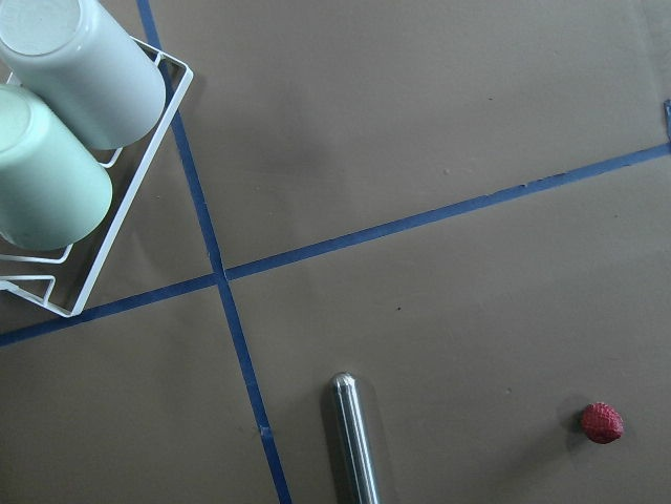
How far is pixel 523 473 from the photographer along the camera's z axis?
16.06 inches

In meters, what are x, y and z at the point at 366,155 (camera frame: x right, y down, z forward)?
(0.025, -0.083, 0.408)

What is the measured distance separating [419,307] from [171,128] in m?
0.255

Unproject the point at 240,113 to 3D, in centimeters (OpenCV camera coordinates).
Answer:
(-8.0, -11.7, 40.7)

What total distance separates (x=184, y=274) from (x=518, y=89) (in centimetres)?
32.0

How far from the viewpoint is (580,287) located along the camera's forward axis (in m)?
0.409

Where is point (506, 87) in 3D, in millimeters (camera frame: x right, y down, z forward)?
(144, -140, 409)

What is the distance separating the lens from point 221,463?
40.6cm

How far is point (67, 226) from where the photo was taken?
0.302 meters

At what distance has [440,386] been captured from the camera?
1.339 feet

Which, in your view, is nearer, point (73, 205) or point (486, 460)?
point (73, 205)

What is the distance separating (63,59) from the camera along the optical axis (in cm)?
24.8

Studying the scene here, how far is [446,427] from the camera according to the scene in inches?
16.06

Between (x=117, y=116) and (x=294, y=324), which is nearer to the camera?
(x=117, y=116)

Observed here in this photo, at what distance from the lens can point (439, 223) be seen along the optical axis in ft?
1.341

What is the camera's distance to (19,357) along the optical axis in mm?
405

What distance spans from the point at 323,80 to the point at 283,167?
0.263ft

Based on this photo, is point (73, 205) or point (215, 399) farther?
point (215, 399)

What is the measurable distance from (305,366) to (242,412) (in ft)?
0.211

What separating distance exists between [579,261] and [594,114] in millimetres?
124

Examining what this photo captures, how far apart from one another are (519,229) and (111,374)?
36.1 cm
